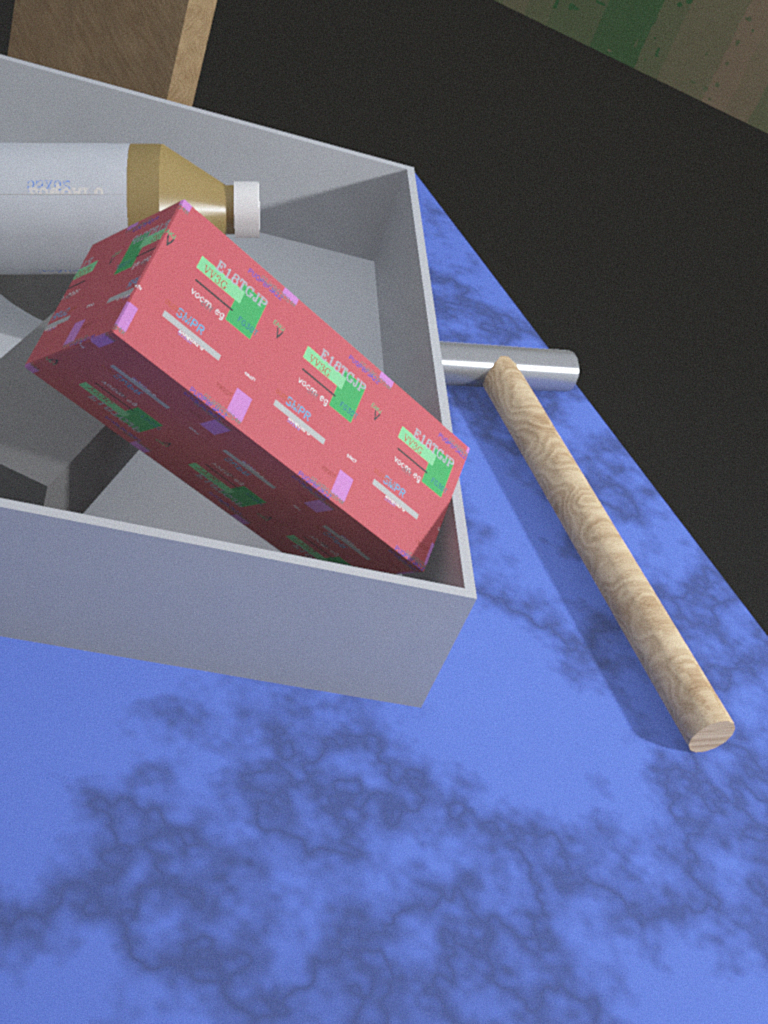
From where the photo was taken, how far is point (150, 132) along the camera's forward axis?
2.753ft

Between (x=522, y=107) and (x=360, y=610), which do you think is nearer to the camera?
(x=360, y=610)

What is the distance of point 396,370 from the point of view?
0.780 metres

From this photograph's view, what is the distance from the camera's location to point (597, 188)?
3.267 m

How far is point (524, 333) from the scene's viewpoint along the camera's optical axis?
2.977 feet

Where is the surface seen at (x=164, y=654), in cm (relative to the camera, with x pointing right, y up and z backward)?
(-9.7, -6.3, -58.4)

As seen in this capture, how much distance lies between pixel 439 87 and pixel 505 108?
18.4 centimetres

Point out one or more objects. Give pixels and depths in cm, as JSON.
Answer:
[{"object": "hammer", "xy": [591, 525], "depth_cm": 72.6}]

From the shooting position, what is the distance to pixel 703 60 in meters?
3.939

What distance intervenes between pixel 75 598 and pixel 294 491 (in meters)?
0.104

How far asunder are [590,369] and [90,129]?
186.1cm

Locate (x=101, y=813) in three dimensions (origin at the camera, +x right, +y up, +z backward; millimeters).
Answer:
(-112, -119, -522)

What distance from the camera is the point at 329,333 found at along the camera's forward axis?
57.9 cm

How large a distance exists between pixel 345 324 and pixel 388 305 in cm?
3.0

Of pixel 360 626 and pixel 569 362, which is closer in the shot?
pixel 360 626

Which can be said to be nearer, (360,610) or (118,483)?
(360,610)

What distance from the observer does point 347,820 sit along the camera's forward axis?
557mm

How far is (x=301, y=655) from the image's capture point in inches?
23.21
